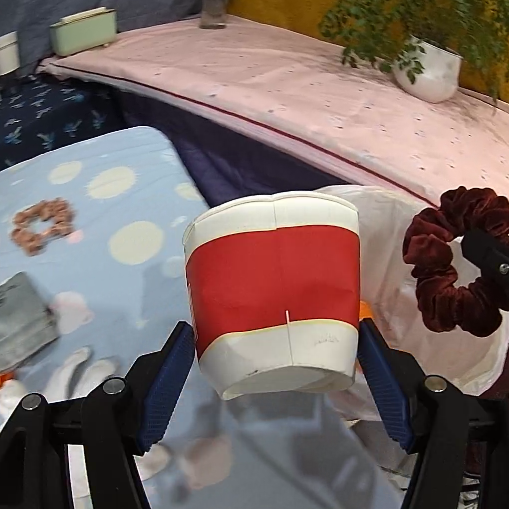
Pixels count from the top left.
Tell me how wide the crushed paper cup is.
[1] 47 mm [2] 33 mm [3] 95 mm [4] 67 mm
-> [4]
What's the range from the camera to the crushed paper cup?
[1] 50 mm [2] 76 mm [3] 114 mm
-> [3]
